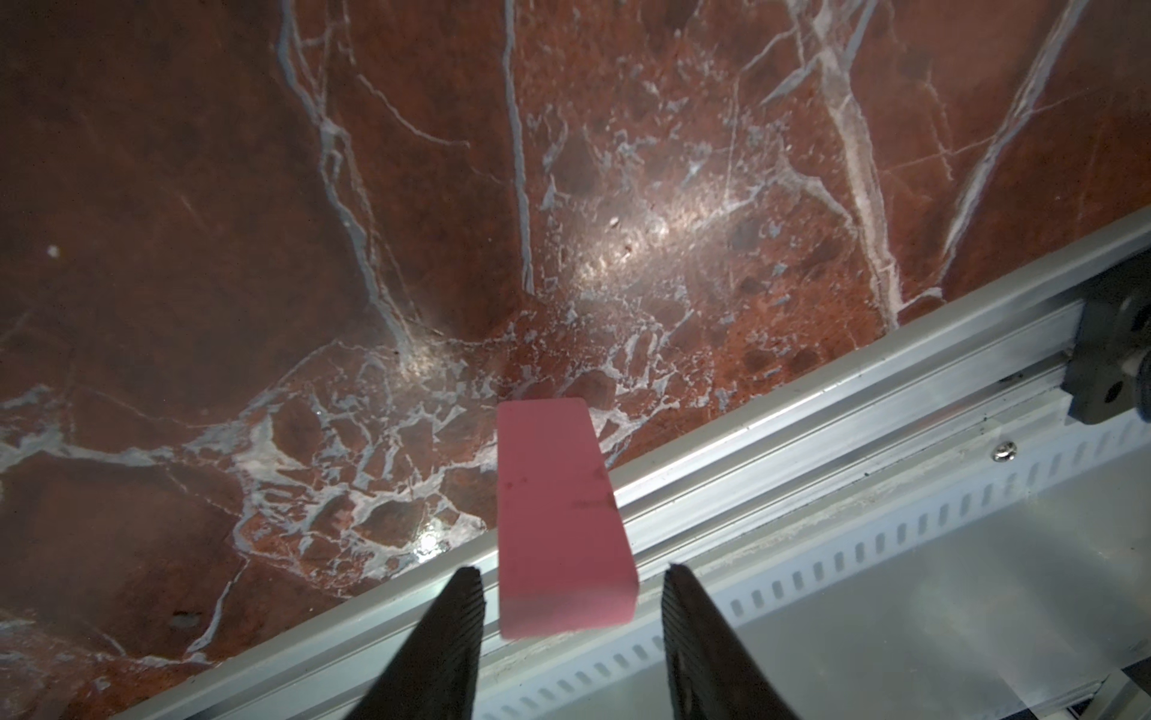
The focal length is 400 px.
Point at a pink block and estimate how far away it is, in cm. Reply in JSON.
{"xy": [569, 581], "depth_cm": 8.3}
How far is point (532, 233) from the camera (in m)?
0.10
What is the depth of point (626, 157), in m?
0.10
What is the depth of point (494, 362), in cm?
12.1
